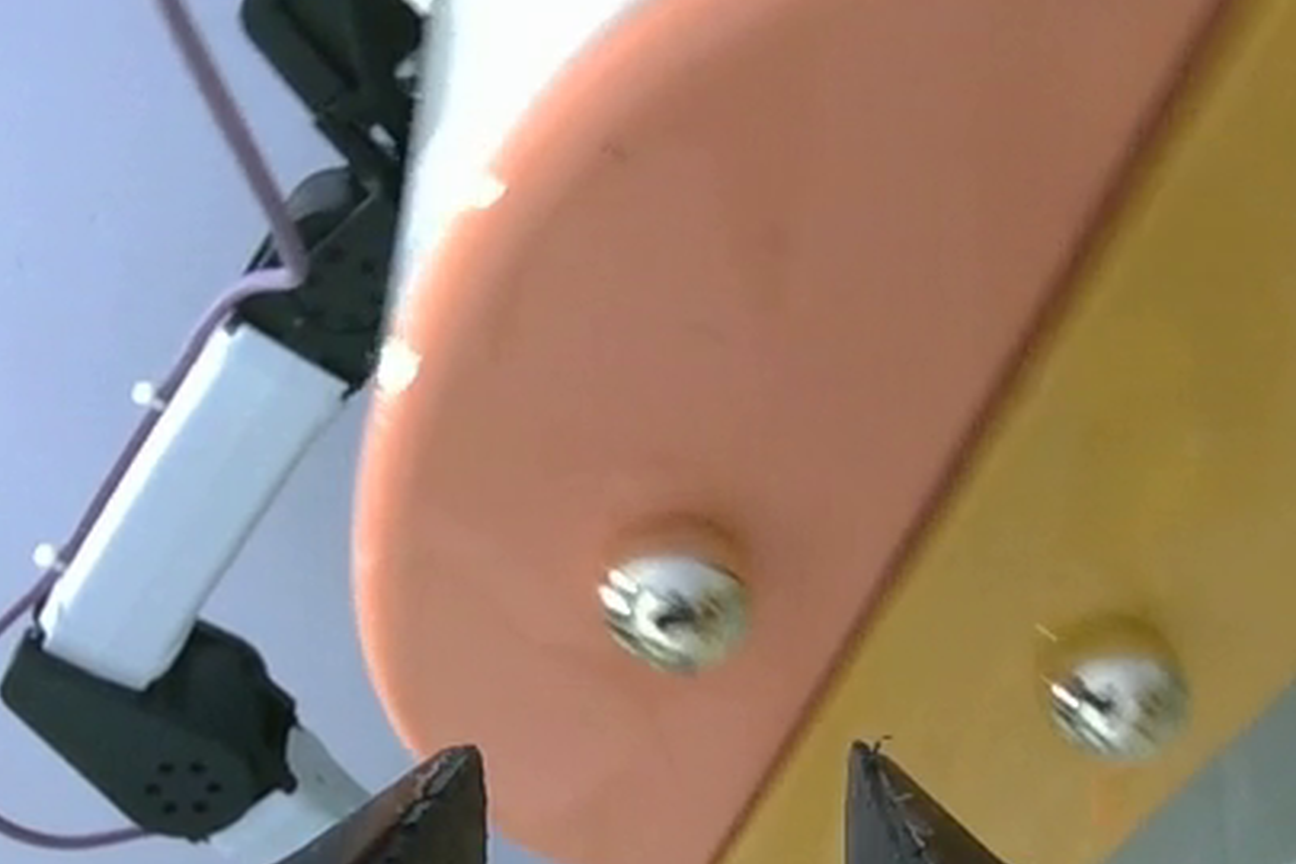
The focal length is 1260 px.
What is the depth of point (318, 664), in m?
0.954
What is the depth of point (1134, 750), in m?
0.204
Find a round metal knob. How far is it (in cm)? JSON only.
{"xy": [670, 606], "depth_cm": 18.3}
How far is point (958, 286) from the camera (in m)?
0.157
